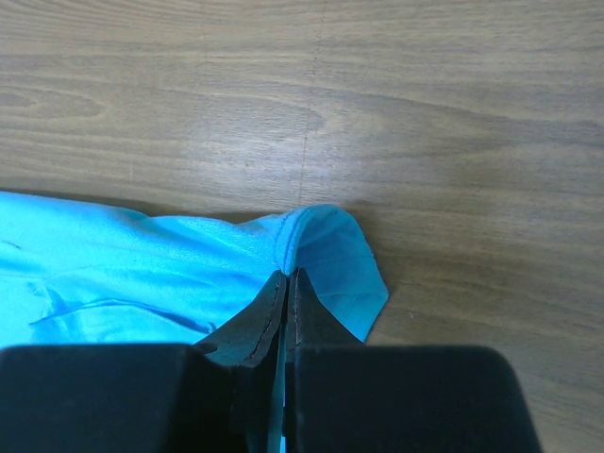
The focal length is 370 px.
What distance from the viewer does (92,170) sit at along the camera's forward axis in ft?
0.813

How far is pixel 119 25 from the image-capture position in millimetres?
220

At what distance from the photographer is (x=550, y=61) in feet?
0.465

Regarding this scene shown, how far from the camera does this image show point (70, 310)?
0.267m

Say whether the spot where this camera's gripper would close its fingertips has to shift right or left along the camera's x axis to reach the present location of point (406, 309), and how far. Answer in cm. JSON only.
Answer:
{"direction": "right", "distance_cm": 5.5}

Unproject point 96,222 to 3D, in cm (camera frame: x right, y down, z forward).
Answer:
(-12.9, -0.4, 23.1)

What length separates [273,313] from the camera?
0.096 metres

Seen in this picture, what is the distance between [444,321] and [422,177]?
6.7cm

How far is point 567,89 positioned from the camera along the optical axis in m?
0.141

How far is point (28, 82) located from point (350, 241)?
256 mm

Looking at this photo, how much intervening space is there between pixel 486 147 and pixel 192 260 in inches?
6.13

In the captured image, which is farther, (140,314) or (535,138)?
(140,314)

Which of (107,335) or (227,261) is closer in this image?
(227,261)

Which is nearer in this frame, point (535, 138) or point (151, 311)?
point (535, 138)

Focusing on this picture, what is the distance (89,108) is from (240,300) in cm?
16.2

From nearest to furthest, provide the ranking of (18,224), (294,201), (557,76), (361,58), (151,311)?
(557,76) → (361,58) → (294,201) → (151,311) → (18,224)

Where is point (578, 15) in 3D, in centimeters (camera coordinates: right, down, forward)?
(10.1, -7.9, 13.7)

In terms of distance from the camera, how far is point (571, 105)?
0.141m

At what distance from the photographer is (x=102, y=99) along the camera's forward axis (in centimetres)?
23.5

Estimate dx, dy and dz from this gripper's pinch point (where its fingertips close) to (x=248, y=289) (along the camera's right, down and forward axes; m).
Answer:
(-0.024, 0.013, 0.051)

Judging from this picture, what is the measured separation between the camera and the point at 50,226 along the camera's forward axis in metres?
0.251

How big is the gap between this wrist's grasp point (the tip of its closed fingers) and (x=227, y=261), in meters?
0.061

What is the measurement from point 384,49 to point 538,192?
8.9 centimetres

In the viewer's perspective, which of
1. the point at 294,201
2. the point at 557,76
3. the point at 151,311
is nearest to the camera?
the point at 557,76

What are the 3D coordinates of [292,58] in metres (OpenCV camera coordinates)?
(-0.006, -0.084, 0.182)

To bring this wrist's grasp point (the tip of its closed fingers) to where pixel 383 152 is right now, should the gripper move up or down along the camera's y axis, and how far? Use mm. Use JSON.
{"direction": "up", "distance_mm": 55}

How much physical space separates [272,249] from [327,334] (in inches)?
4.08
